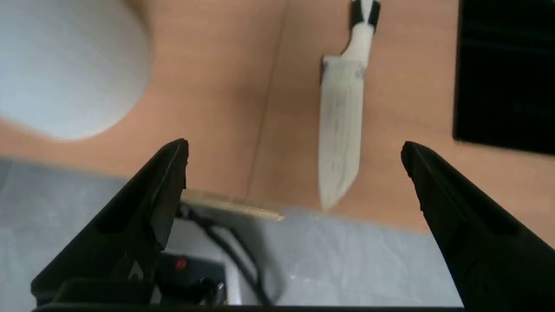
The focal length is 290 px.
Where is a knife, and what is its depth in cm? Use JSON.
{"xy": [343, 68], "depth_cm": 31.8}
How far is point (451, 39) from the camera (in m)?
0.347
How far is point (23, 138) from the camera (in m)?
0.316
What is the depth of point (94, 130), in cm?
30.3
